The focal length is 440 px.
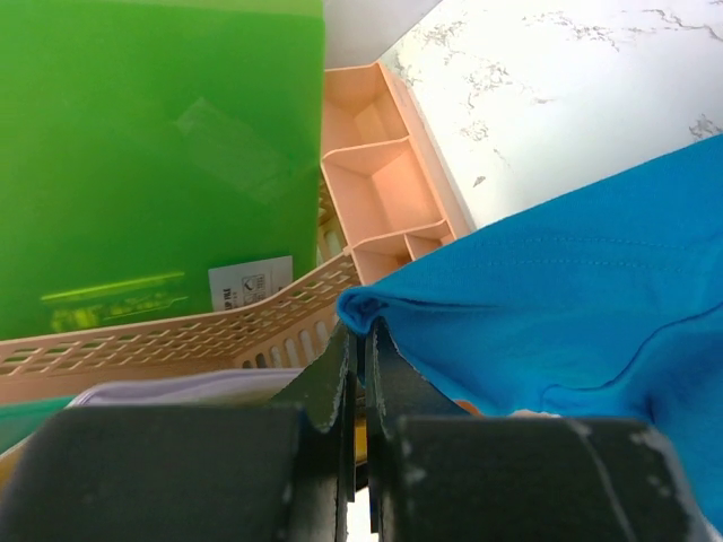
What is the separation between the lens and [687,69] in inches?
11.43

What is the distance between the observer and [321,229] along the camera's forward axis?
16.12 inches

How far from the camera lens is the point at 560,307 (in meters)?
0.153

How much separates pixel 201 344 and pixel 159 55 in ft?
0.879

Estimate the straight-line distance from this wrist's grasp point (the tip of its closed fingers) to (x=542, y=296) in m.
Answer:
0.062

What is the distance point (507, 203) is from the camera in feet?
1.157

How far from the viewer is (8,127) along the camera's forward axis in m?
0.249

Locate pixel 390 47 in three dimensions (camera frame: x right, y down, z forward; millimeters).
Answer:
(22, -219, 429)

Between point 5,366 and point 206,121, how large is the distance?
0.221 m

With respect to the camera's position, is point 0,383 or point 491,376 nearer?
point 491,376

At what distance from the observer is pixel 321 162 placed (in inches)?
13.67

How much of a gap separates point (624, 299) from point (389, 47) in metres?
0.364

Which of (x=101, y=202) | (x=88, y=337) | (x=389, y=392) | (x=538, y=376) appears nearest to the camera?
(x=389, y=392)

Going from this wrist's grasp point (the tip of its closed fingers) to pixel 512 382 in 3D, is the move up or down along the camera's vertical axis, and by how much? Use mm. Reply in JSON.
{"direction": "down", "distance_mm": 23}

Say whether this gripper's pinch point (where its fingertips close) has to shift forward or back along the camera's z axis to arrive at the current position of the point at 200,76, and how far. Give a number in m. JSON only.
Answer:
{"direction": "forward", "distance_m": 0.129}

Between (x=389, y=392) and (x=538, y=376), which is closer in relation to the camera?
(x=389, y=392)

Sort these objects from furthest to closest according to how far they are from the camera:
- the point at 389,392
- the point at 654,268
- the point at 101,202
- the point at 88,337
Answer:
the point at 88,337
the point at 101,202
the point at 654,268
the point at 389,392

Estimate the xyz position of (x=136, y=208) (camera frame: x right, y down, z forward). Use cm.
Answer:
(-16.1, -4.5, 30.5)

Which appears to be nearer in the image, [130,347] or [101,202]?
[101,202]

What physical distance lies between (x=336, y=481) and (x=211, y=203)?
30.6 cm

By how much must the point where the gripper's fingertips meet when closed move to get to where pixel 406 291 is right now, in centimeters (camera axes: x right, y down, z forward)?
(1.3, -1.3, -1.7)

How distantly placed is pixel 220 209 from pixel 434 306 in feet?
0.787

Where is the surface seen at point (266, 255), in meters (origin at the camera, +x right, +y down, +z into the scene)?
(-0.086, -0.014, 0.374)

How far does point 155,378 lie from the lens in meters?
0.449

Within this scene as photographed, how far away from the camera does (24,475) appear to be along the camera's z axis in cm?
3.1

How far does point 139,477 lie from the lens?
3.1 centimetres

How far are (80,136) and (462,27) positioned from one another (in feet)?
1.029
